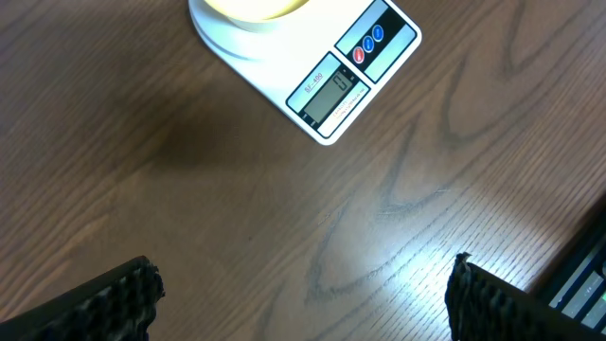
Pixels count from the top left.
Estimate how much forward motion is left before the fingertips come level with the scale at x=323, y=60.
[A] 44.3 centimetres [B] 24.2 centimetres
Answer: B
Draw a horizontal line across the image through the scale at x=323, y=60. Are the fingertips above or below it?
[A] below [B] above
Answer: A
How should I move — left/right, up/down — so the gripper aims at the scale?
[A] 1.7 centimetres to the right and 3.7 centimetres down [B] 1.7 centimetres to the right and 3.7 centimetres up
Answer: B
